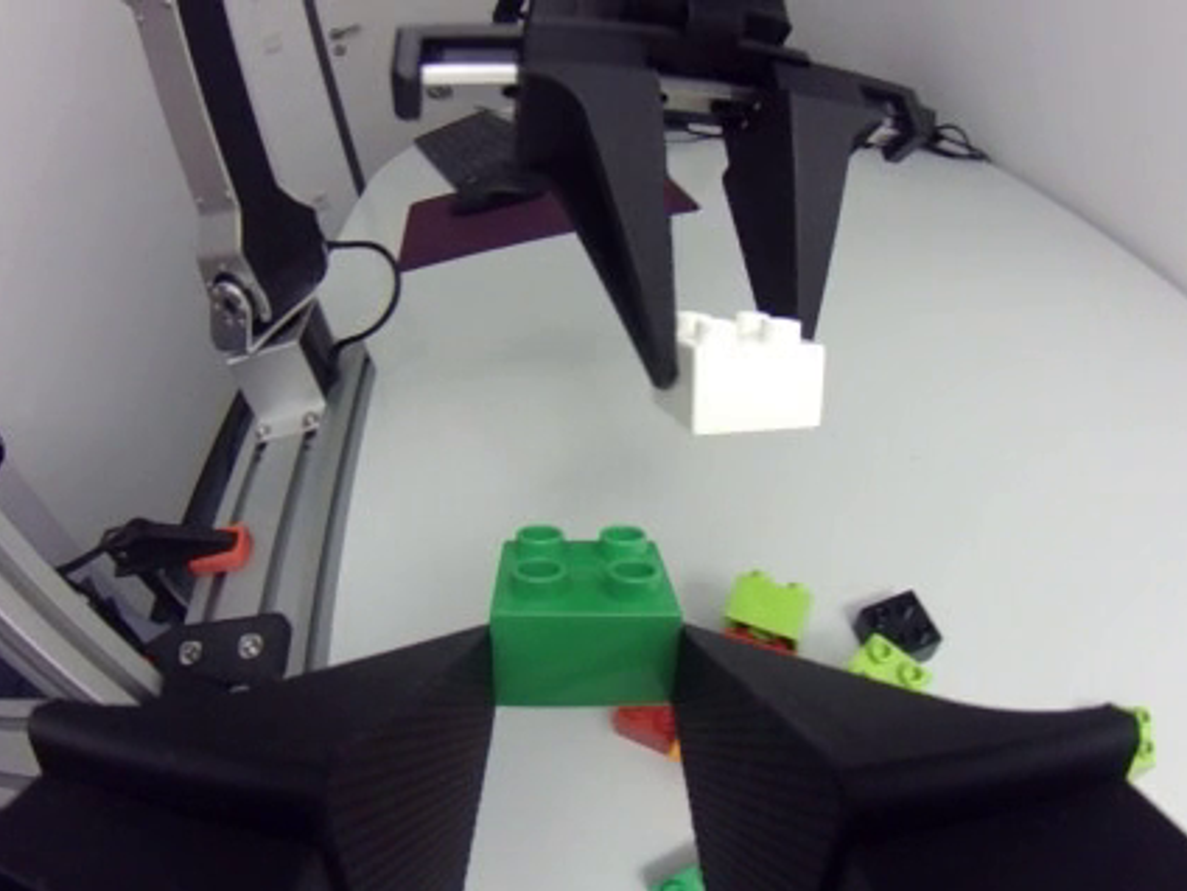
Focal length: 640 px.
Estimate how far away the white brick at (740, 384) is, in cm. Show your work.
Real size ≈ 2.6 cm
Opposite edges: (740, 312), (740, 432)
Size in the image = 432 - 312 = 120 px
Depth = focal length · real size / size in the image = 640 · 2.6 / 120 = 13.9 cm
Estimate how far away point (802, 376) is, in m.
0.133
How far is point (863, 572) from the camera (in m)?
0.309
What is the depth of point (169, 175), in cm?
149.7
